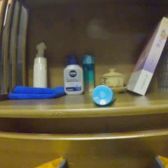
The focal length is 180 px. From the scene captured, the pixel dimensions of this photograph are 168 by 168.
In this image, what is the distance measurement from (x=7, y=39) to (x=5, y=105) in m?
0.240

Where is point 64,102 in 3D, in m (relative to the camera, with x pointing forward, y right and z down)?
(0.350, -0.039, 0.043)

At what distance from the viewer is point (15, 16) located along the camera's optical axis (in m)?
0.503

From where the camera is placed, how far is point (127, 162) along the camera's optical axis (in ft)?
0.434

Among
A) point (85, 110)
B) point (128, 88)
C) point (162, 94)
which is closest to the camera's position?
point (85, 110)

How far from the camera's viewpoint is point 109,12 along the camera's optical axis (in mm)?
582

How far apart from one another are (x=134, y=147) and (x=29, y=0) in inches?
23.24

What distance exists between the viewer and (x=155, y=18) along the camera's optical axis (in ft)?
1.862

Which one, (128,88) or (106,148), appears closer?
(106,148)

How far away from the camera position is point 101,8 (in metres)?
0.583

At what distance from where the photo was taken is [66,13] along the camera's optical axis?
0.592 m

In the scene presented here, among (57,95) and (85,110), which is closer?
(85,110)

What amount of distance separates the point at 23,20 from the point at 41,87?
0.286 metres

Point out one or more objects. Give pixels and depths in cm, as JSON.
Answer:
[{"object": "wooden cabinet", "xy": [107, 55], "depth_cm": 58.6}, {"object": "drawer", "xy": [107, 154], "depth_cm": 13.4}]

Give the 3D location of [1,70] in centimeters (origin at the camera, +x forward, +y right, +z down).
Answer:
(44.8, -22.8, -4.5)

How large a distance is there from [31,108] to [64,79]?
28.5 centimetres

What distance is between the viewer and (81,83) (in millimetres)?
556

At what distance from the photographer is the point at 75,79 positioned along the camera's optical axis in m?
0.552
